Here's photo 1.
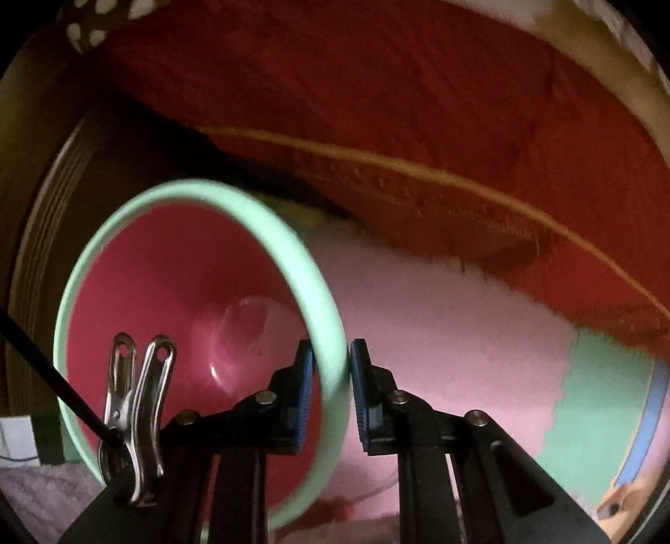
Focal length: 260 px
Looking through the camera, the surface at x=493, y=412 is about 21 cm away.
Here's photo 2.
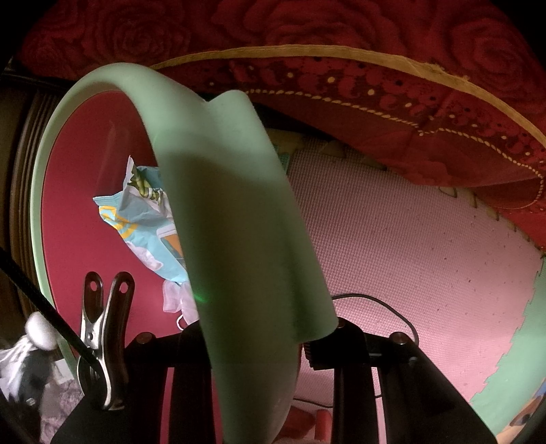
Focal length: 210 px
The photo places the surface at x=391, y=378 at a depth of 6 cm.
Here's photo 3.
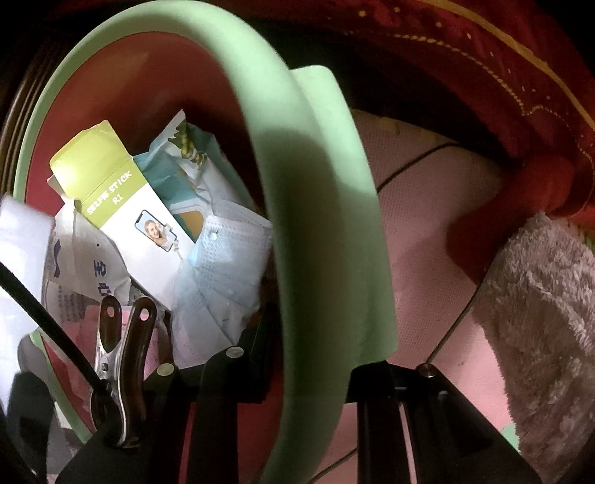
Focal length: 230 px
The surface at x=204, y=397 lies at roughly 6 cm from the camera.
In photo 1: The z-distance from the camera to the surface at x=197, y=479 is 4 cm.
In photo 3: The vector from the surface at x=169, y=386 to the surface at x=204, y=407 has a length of 2 cm.
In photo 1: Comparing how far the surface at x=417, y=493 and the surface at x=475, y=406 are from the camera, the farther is the surface at x=475, y=406.
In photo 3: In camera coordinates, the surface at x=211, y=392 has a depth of 6 cm.
